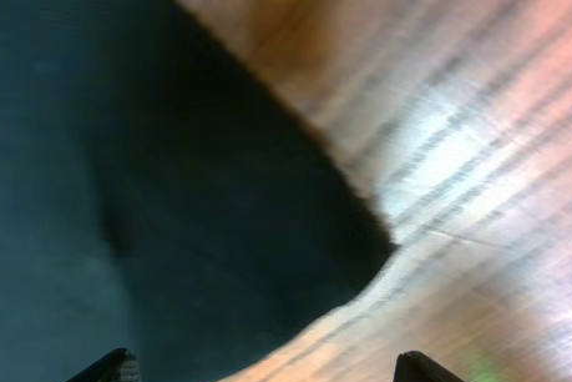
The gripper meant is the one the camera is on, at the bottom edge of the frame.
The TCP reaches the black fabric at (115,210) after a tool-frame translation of four centimetres left, three centimetres up and three centimetres forward.
